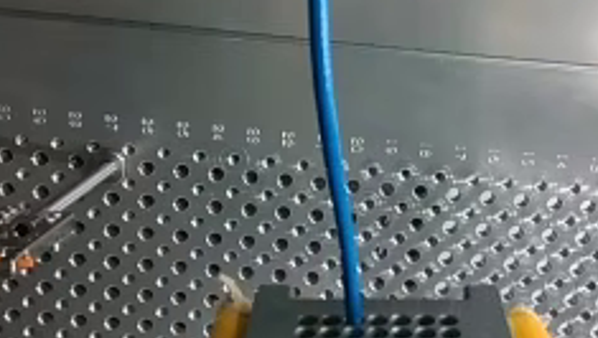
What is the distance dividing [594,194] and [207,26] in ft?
0.79

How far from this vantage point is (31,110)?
17.81 inches

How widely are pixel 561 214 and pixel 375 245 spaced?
0.367 ft

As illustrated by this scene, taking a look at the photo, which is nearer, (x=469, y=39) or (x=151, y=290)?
(x=469, y=39)

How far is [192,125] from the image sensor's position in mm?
447

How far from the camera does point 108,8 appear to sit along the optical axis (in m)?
0.43

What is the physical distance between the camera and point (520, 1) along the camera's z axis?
1.365ft

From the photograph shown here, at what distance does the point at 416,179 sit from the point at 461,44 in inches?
3.17

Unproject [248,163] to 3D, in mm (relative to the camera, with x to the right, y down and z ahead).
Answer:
(-29, -3, 450)

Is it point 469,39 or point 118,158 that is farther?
point 118,158

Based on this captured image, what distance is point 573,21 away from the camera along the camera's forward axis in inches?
16.39

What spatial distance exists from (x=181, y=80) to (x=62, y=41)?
0.220ft

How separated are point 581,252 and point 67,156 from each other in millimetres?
308

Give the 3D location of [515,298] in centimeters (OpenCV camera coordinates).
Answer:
(13.2, 7.9, 45.6)

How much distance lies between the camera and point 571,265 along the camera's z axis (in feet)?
1.48

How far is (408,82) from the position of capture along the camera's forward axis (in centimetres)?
43.1

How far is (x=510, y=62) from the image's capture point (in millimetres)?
425

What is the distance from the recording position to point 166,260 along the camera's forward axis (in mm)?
468

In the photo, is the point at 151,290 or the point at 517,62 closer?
the point at 517,62

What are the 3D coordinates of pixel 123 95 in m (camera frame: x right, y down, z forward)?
(-0.098, -0.041, 0.446)

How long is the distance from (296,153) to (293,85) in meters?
0.04
